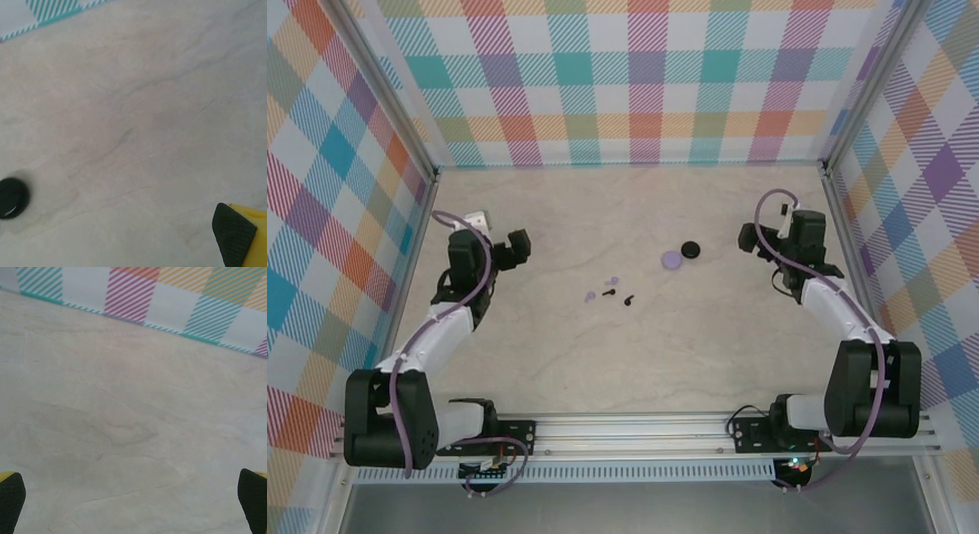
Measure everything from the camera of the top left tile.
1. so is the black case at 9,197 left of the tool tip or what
Yes
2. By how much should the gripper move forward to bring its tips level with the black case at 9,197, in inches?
5 in
